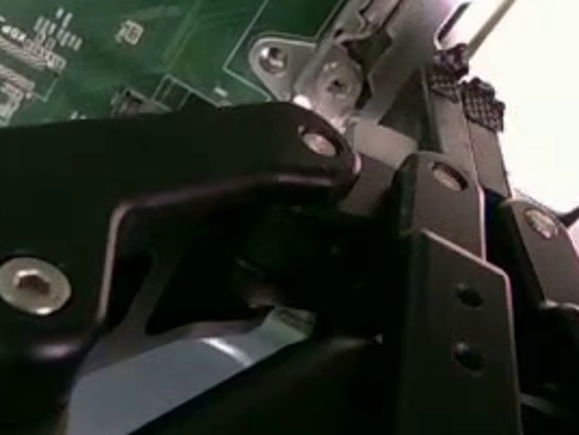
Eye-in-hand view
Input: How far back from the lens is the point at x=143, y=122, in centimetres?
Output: 10.0
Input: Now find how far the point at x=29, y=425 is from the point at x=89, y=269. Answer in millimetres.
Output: 14
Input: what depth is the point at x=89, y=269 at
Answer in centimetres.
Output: 7.8
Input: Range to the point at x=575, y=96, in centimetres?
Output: 15.4
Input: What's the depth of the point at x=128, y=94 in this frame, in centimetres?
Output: 17.5
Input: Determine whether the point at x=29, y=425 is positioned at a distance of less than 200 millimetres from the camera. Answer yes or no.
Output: yes
